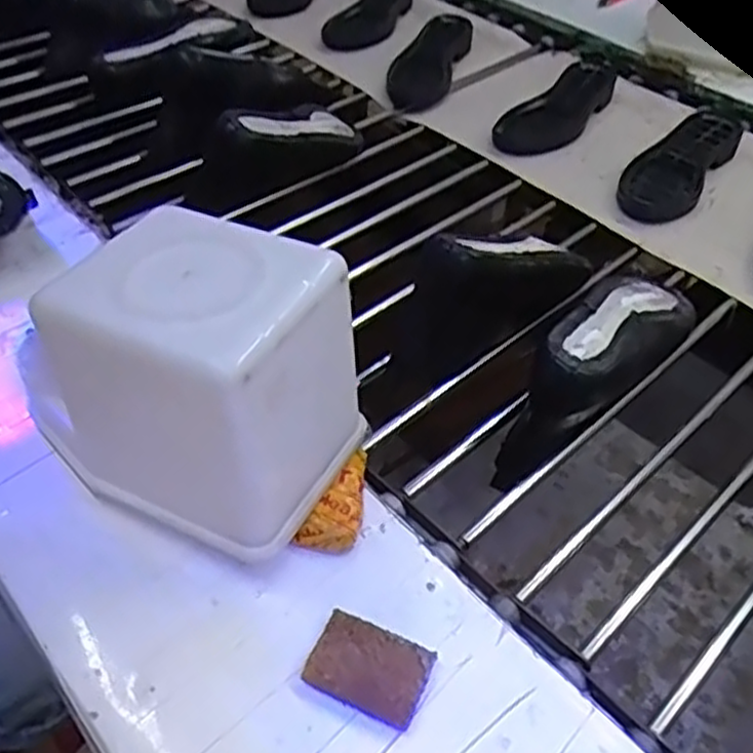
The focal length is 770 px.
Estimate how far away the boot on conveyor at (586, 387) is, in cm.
67.4
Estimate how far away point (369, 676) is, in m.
0.456
